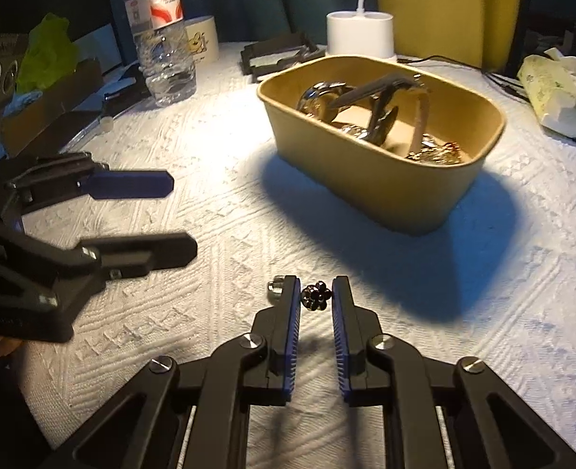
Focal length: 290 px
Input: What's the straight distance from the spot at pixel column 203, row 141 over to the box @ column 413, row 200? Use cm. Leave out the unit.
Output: 19.8
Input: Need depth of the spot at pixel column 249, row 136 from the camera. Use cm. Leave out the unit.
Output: 24.8
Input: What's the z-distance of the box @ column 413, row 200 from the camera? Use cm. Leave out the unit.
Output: 13.6
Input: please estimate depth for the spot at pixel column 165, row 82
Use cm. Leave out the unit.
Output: 30.3
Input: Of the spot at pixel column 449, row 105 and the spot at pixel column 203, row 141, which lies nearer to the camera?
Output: spot at pixel column 449, row 105
